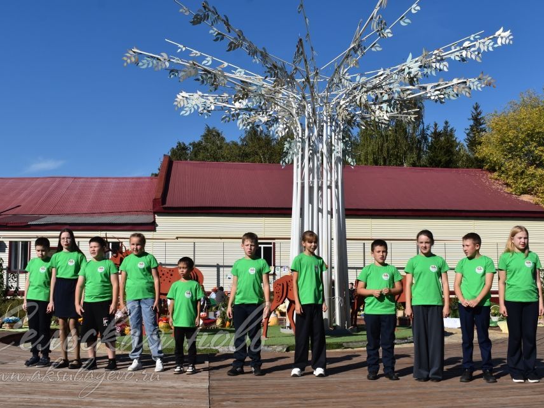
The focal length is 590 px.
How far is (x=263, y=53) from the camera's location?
955cm

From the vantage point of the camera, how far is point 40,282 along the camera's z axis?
7503 mm

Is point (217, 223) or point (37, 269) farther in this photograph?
point (217, 223)

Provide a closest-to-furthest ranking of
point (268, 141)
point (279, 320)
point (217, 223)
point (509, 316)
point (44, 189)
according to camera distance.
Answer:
point (509, 316) → point (279, 320) → point (217, 223) → point (44, 189) → point (268, 141)

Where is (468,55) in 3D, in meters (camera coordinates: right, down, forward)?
(3.26, -2.47, 9.77)

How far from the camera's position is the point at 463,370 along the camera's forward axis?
6583mm

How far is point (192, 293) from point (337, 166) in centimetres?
437

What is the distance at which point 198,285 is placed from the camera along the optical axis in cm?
718

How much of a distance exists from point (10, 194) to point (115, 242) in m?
6.71

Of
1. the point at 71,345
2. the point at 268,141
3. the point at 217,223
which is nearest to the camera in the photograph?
the point at 71,345

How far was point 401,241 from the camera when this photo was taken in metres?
20.2

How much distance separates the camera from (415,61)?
9621mm

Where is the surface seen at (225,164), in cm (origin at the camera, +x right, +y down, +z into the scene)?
(-195, -164, 2476)

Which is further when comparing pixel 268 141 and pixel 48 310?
pixel 268 141

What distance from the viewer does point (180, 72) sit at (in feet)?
31.3

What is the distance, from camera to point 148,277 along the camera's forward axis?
715cm

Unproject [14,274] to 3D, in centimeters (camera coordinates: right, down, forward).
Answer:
(-820, 224, 1884)

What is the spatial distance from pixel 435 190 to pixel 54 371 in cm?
1848

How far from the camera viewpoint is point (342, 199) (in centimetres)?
1043

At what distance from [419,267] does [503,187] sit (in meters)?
19.1

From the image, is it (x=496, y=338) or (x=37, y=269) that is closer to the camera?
(x=37, y=269)

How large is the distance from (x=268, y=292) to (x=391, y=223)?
14733 millimetres

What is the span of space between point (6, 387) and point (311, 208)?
5.80 m
